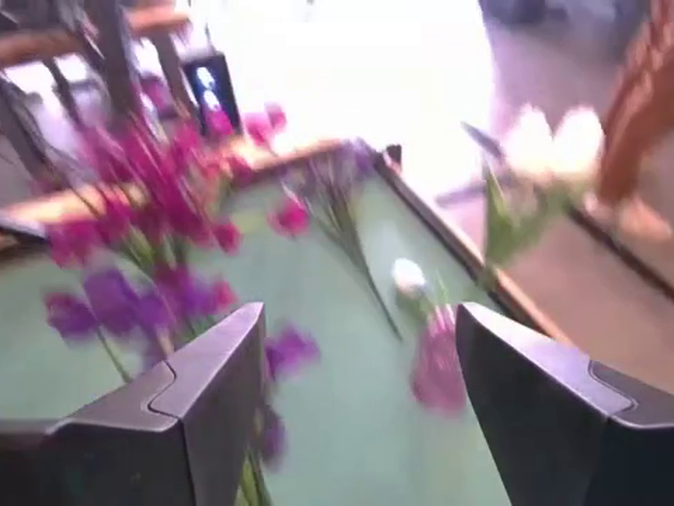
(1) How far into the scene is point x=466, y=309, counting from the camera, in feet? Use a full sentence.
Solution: Judging by eye, point x=466, y=309 is 0.3 ft from the camera.
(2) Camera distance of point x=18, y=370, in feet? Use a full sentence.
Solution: Judging by eye, point x=18, y=370 is 1.9 ft from the camera.
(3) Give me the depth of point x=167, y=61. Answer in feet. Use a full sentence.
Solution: Relative to the camera, point x=167, y=61 sits at a depth of 5.2 ft.
